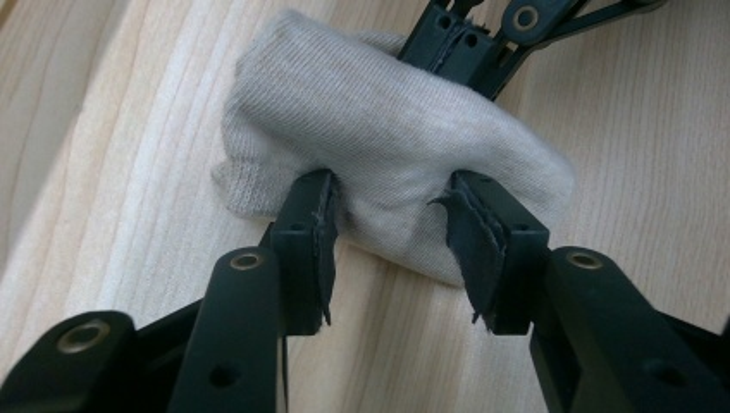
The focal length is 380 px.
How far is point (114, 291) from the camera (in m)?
0.119
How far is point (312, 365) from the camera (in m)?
0.115
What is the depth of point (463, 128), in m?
0.079
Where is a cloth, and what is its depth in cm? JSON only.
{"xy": [333, 107], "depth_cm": 8.1}
